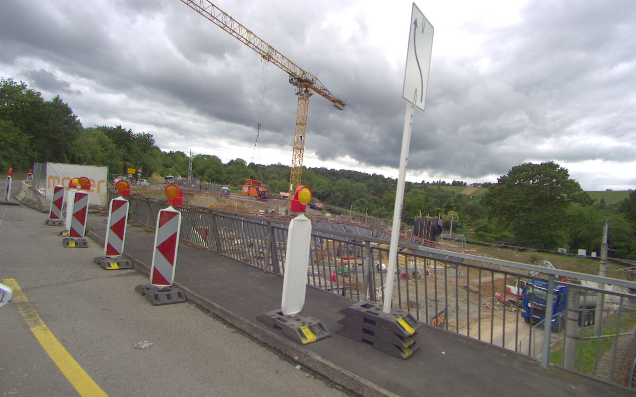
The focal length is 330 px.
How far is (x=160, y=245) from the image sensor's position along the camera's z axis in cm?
760

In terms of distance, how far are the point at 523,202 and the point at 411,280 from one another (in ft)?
161

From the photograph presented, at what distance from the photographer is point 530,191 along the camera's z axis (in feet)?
230

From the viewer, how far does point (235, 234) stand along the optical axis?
717cm

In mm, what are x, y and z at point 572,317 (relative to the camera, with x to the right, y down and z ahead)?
(7409, 3117, 9577)

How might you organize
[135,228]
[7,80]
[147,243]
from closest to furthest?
[147,243], [135,228], [7,80]

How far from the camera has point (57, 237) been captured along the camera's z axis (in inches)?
304

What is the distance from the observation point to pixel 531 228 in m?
76.0

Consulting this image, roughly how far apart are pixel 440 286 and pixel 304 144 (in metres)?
40.2

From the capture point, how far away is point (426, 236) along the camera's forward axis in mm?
61001

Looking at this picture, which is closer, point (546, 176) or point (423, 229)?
point (423, 229)

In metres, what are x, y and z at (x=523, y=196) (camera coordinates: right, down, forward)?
(44.83, -2.35, 71.67)

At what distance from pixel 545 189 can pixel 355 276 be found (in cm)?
5579

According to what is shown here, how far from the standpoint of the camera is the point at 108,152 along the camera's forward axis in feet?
234

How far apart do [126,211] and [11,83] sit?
55.6m

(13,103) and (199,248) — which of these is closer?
(199,248)

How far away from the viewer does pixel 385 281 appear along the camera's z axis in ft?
116

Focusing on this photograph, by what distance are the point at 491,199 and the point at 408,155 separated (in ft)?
285

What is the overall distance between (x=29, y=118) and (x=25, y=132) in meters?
1.84

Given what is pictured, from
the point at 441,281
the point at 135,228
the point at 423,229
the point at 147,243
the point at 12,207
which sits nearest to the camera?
the point at 147,243

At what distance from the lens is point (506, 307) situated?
103 ft

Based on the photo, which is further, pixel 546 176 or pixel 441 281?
pixel 546 176

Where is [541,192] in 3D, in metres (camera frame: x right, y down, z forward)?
(46.72, -3.00, 68.76)
